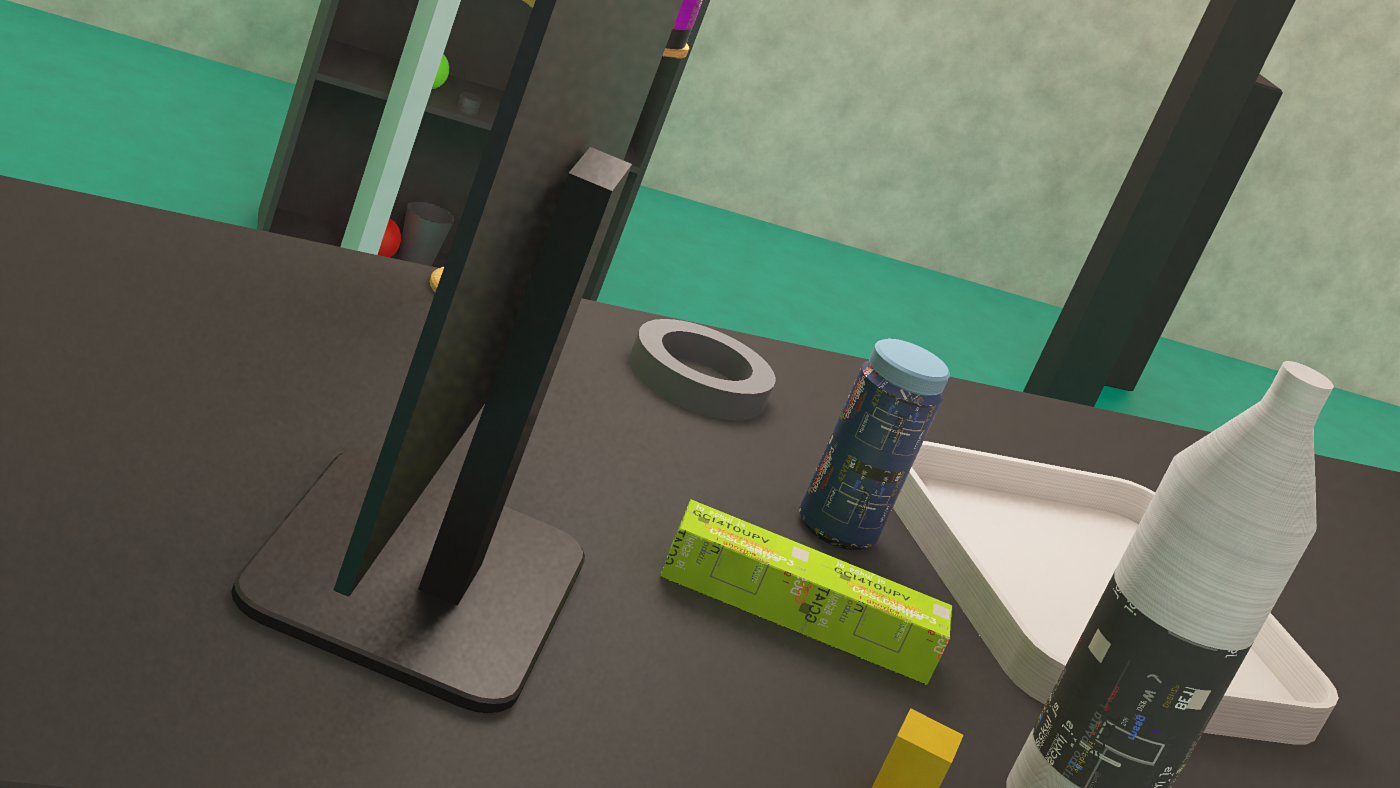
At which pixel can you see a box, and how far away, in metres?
(808,592), 1.342 metres

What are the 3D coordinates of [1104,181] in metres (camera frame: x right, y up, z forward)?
(0.821, 0.431, 4.264)

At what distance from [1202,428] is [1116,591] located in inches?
114.96

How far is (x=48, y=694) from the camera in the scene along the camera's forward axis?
1.029 meters

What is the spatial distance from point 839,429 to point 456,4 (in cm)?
163.4

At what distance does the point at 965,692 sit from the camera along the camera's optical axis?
1364 millimetres

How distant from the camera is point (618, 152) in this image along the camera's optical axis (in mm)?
1347

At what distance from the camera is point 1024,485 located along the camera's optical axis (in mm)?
1671

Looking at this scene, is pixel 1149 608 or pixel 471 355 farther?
pixel 1149 608

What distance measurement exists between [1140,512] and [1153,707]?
525mm

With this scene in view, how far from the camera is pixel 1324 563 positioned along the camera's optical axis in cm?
179.1

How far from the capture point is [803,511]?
149.0 cm

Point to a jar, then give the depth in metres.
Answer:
(874, 444), 1.444 metres

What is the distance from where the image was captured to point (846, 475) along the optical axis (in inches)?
57.41

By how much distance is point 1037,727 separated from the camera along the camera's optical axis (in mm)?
1260

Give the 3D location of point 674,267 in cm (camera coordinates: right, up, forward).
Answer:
(-4.6, 22.8, 377.8)

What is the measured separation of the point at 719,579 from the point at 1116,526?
471 millimetres

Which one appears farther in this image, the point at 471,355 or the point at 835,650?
the point at 835,650

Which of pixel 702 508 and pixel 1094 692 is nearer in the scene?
pixel 1094 692
